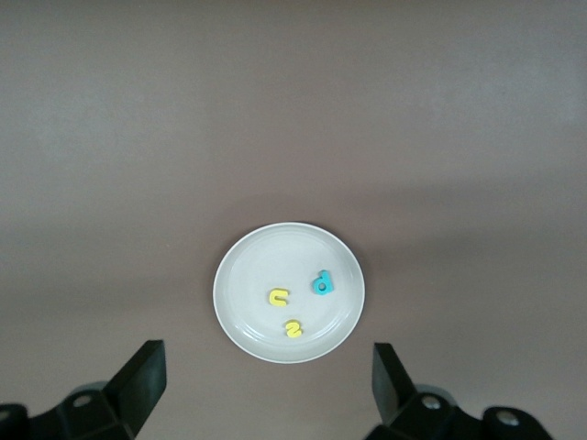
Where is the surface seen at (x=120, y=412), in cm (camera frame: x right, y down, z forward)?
(-5.6, 6.2, 11.3)

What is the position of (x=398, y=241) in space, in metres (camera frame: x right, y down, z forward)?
(0.138, 0.027, 0.478)

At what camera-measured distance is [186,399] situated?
0.516m

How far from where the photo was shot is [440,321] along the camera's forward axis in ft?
1.657

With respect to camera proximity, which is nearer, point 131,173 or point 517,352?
point 131,173

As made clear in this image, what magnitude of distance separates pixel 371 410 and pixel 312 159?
384 mm

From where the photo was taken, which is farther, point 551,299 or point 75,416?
point 551,299

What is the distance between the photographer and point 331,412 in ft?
1.741

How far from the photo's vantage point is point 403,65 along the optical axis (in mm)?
431

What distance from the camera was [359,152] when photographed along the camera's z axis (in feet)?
1.479

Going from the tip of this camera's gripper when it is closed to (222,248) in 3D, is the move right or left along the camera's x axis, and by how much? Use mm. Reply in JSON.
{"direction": "left", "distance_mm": 86}

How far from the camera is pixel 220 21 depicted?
41.2cm

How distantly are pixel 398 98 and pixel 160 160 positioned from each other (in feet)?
1.007

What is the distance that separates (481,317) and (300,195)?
0.316 m

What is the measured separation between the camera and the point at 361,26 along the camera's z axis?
42.0cm

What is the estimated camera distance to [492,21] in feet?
1.395

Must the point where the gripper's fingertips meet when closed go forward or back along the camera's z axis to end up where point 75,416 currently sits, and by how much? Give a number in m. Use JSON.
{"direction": "back", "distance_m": 0.065}

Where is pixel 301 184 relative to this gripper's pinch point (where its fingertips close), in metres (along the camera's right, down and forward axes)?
(0.018, -0.107, 0.293)

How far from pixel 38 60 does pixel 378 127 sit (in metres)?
0.412

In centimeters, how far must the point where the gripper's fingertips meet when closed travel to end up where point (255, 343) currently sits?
34.6

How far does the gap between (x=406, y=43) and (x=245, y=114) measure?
0.213m

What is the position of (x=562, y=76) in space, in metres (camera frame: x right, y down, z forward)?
(0.335, -0.182, 0.442)

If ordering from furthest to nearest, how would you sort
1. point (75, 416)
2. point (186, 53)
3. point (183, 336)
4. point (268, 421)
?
point (268, 421) > point (183, 336) > point (186, 53) > point (75, 416)

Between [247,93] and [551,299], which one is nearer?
[247,93]

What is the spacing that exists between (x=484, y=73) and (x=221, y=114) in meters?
0.330

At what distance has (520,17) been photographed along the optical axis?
16.76 inches

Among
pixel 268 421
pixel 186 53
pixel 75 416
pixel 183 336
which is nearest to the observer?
pixel 75 416
